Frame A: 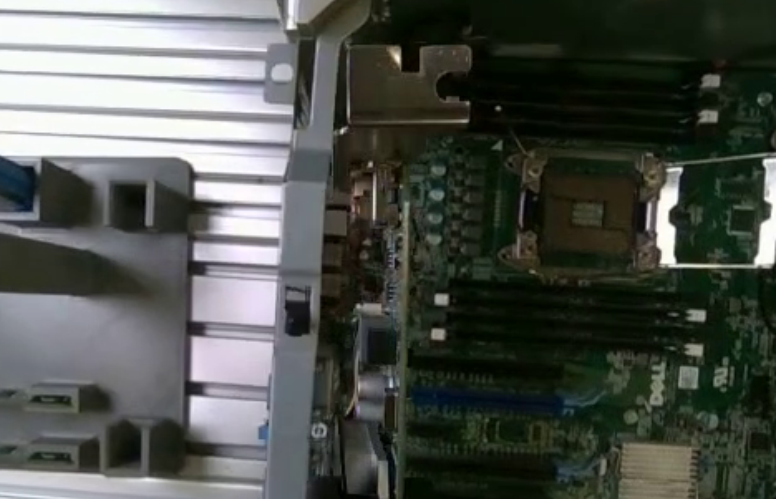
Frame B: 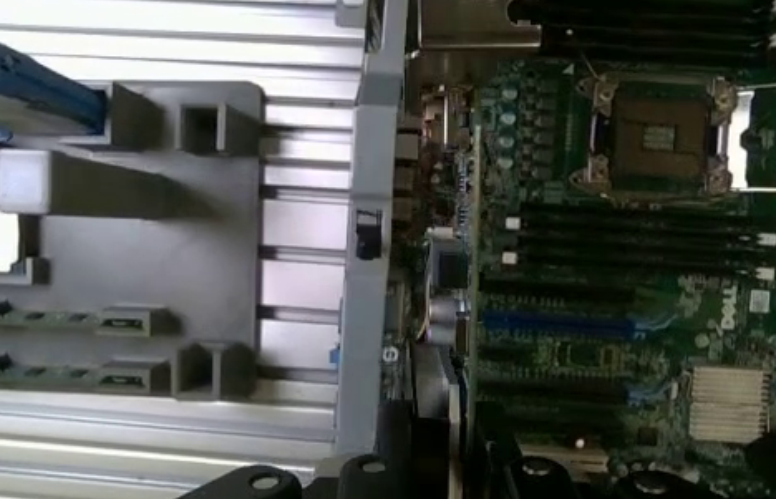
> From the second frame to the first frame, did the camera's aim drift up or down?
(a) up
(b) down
(a)
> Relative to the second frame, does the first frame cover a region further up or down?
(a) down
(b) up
(b)
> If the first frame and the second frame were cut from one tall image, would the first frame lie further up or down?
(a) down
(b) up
(b)
